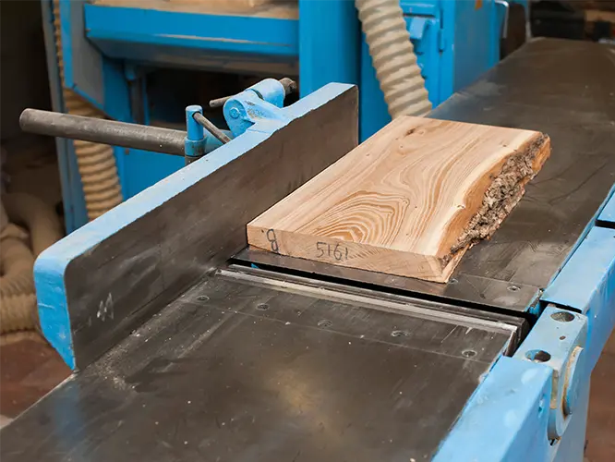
Is it the metal bracket @ [561, 359] or the wooden board @ [407, 198] that's closer to the camera?
Answer:
the metal bracket
Between the metal rod @ [102, 131] and the point at [148, 227], what's the distance?
Answer:
roughly 0.39 m
Need depth of the metal rod @ [102, 131] from the camera.
Answer:
roughly 1.85 m
distance camera the point at [232, 274]
Answer:
roughly 1.63 m
